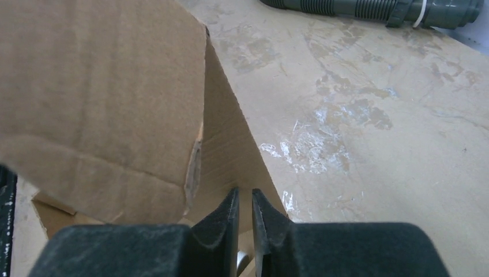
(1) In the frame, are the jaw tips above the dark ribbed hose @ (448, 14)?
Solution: no
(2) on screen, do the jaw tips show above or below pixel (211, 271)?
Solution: above
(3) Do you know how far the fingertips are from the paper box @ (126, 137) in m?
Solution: about 0.091 meters
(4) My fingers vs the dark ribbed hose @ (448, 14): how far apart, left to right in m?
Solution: 0.287 meters to the right
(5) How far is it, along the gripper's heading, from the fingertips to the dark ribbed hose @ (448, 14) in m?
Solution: about 0.291 meters
